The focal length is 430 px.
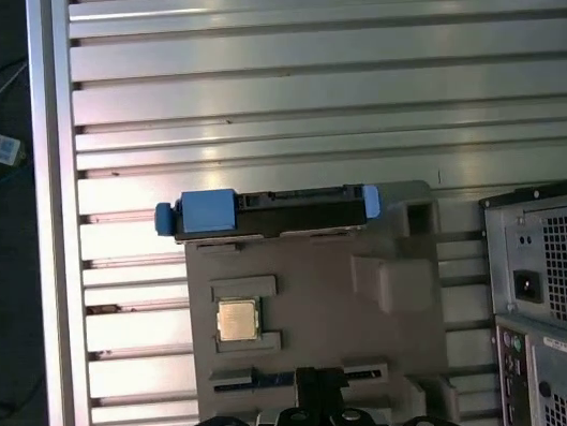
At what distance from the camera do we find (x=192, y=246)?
0.367 metres

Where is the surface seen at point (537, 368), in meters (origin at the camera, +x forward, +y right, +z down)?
(0.302, 0.186, 0.114)

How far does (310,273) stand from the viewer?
0.365 m

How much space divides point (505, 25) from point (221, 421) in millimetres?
421

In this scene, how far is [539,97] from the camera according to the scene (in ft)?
1.270

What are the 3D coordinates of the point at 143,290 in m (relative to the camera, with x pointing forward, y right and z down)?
(0.371, -0.123, 0.068)

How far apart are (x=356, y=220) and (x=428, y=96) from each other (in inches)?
8.56

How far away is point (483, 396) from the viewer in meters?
0.366

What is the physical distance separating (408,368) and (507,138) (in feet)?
0.735

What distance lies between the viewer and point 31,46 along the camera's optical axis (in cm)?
38.4

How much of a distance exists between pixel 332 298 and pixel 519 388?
0.536 ft

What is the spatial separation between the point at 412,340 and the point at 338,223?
196 mm

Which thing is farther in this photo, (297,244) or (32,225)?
(32,225)

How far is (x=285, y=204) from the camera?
0.222 meters

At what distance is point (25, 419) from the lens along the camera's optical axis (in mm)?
1168

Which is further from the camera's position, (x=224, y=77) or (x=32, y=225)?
(x=32, y=225)

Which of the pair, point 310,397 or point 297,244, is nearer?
point 310,397

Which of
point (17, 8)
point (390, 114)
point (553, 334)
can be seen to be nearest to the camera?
point (553, 334)

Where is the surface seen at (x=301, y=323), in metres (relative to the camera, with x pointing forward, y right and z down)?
(0.362, 0.016, 0.095)

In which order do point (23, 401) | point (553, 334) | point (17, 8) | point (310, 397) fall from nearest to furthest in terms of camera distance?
point (310, 397), point (553, 334), point (23, 401), point (17, 8)

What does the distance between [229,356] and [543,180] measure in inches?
12.58

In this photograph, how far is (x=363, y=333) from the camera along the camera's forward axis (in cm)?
36.3

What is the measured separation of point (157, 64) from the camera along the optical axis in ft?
1.262
